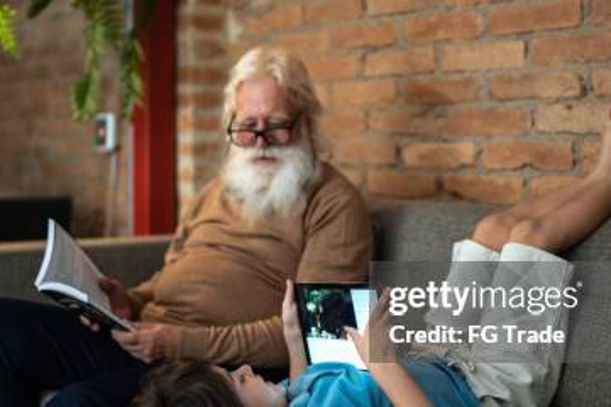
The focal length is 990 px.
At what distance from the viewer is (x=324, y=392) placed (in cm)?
160

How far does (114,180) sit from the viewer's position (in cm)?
345

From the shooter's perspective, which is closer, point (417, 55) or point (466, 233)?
point (466, 233)

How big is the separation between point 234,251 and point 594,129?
848 millimetres

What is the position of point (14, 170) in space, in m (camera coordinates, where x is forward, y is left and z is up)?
(4.31, 1.27, 0.14)

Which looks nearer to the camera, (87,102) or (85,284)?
(85,284)

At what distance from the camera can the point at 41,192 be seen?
4.04 metres

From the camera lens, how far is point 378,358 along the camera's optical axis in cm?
154

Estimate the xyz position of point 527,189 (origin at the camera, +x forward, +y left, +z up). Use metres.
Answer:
(2.36, -0.52, 0.03)

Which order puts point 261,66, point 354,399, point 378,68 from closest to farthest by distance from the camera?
point 354,399, point 261,66, point 378,68

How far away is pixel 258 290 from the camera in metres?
2.21

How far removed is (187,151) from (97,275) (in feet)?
3.42

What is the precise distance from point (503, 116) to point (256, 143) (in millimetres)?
609

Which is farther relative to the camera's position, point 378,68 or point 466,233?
point 378,68

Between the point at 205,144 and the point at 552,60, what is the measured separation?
1.33 metres

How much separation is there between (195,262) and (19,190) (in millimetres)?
2189

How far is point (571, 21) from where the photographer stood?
2.23 m

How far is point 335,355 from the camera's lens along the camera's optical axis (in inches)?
67.6

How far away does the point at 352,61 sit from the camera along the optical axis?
2.81 metres

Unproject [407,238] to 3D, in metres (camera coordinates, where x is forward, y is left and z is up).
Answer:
(2.24, -0.23, -0.08)

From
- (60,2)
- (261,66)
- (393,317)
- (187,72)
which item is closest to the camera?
(393,317)

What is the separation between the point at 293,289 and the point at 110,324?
0.51 meters

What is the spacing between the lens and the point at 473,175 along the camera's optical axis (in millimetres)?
2494
